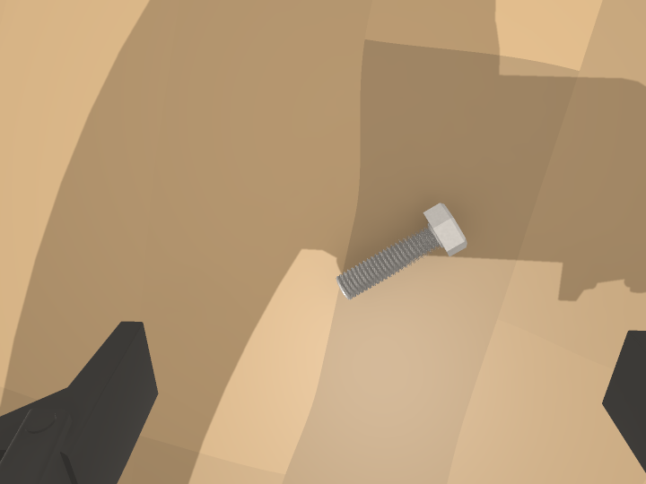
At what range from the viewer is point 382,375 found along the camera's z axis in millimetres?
150

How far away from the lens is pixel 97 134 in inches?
5.51

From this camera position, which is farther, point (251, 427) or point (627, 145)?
point (251, 427)

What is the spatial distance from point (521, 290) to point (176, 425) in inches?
4.61

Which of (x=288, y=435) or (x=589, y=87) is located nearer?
(x=589, y=87)

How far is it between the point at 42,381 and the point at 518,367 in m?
0.152

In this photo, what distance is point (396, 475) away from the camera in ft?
0.518

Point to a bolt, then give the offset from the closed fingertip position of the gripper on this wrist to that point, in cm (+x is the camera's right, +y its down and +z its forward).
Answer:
(405, 253), offset (0.9, -2.5, 2.0)

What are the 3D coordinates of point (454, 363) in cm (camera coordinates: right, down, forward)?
(4.0, 3.7, 14.7)

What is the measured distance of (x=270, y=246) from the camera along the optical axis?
14.3 centimetres

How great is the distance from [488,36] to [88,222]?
0.125m

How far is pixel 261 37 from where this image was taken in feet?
0.427

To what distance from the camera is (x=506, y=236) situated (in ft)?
0.450

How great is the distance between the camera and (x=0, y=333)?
158 millimetres

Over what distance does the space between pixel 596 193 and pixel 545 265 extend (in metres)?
0.024

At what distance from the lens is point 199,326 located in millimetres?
151

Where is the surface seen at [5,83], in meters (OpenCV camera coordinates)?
(-0.090, -0.045, 0.139)

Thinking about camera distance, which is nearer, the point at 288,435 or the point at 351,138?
the point at 351,138
